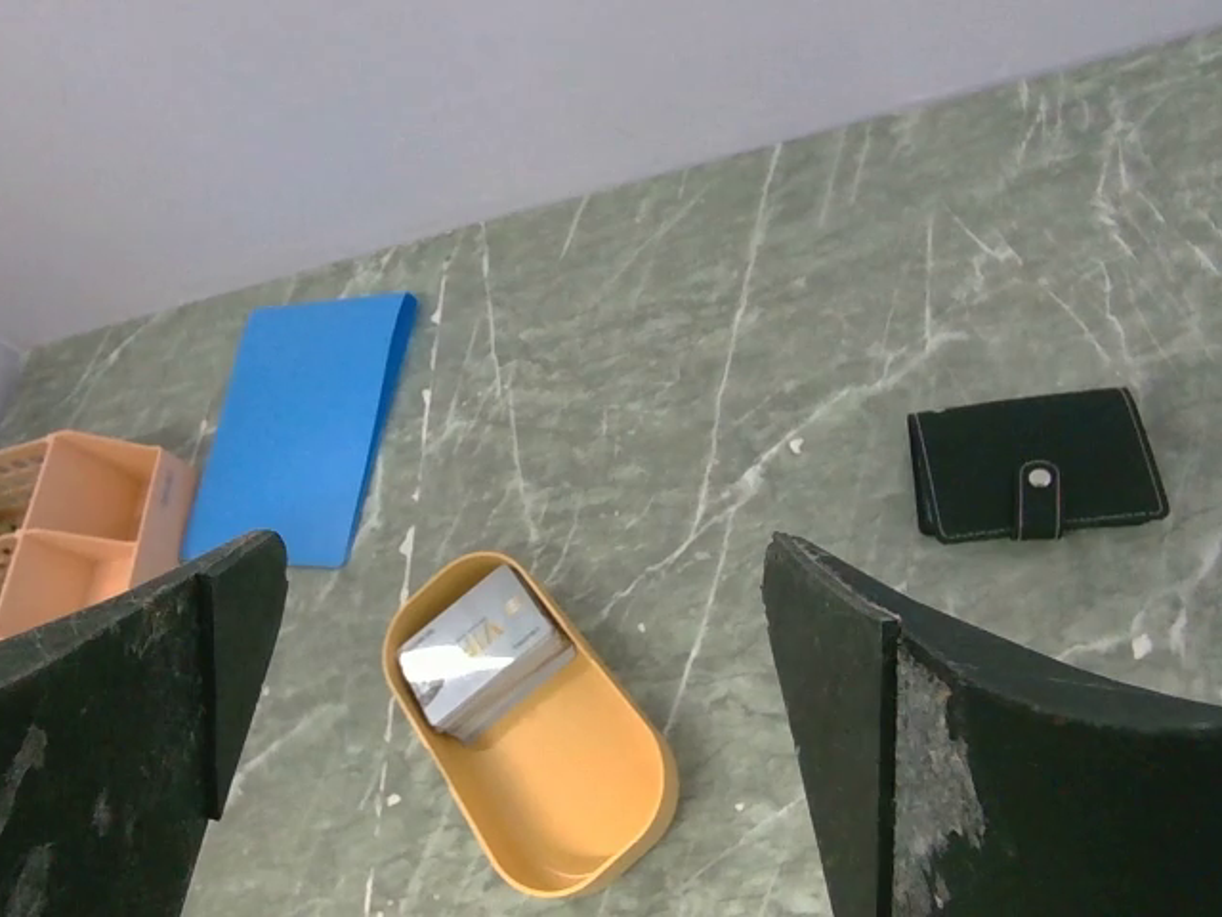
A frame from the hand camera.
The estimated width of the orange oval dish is one hundred five millimetres.
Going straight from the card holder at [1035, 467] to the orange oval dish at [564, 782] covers two hundred ninety-five millimetres.
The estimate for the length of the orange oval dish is one hundred ninety-three millimetres.
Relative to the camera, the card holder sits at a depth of four hundred sixteen millimetres.
